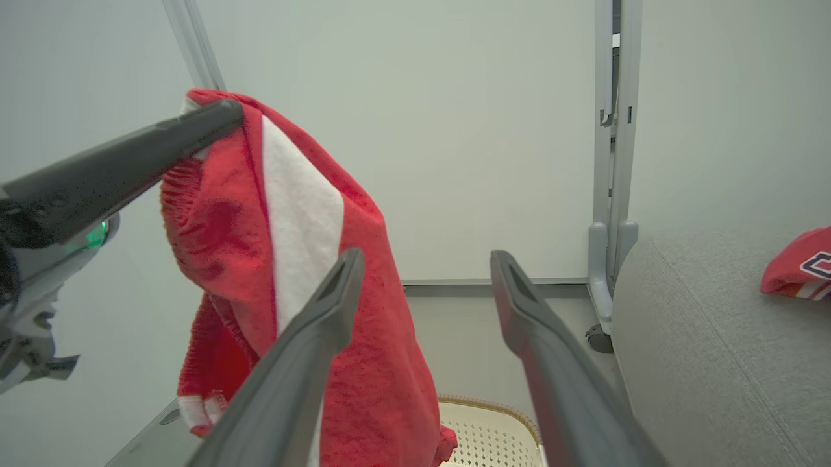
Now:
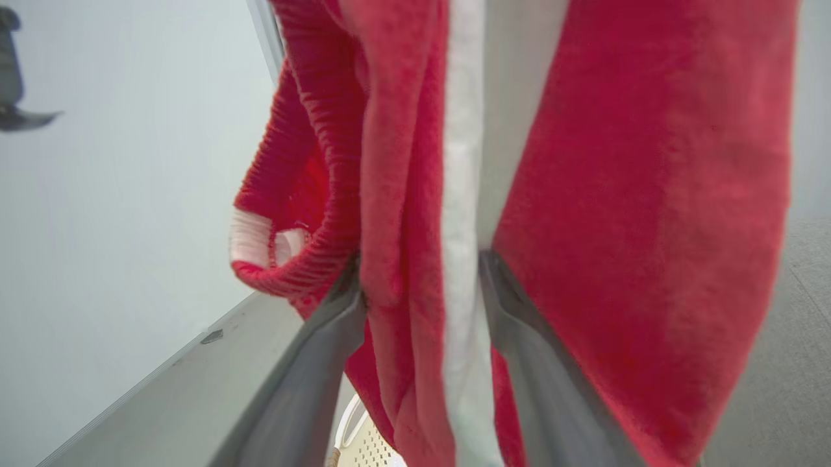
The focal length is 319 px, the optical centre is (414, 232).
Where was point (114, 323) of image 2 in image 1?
[69, 412]
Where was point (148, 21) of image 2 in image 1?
[102, 113]
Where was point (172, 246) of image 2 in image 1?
[128, 325]
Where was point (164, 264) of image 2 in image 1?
[120, 344]
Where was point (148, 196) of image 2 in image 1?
[103, 276]
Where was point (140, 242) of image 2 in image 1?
[95, 324]
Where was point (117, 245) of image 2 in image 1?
[71, 329]
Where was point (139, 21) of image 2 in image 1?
[93, 113]
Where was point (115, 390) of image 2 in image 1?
out of view
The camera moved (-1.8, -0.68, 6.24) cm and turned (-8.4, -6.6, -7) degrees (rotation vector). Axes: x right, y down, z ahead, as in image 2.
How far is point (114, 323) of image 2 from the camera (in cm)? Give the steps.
Same point in image 1: (69, 412)
Lens distortion: too large to triangulate
Depth by eye ≈ 59.6 cm
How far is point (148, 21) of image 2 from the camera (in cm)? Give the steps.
Same point in image 1: (102, 113)
Lens distortion: too large to triangulate
Depth by eye ≈ 56.2 cm
